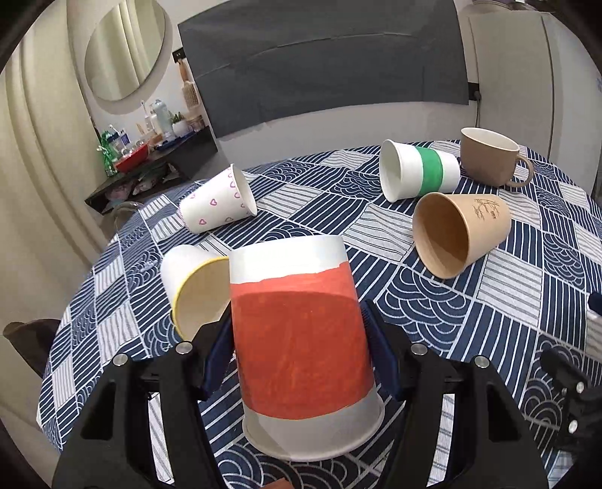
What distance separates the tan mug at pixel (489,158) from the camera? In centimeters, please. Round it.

It's 21 cm away.

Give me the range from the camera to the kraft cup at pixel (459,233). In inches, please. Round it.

The depth is 7 in.

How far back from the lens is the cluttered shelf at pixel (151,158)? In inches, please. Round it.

It's about 28 in away.

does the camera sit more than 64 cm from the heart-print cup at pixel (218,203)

no

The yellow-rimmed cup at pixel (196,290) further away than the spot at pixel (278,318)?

yes

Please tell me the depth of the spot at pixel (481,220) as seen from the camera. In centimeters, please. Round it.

Looks like 13 cm.

